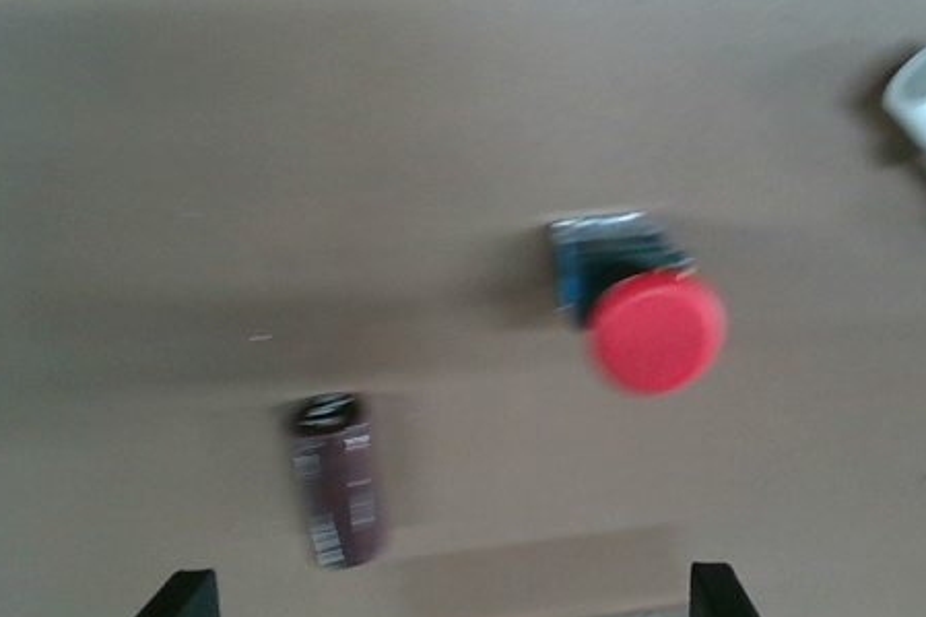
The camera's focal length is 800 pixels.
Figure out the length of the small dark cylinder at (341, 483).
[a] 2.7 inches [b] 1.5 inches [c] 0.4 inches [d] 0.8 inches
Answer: [a] 2.7 inches
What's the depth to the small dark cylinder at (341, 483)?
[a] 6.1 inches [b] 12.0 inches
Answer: [b] 12.0 inches
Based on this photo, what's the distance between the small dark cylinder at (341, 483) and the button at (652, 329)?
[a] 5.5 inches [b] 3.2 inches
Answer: [a] 5.5 inches
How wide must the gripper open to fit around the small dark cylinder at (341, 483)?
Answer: 1.1 inches.
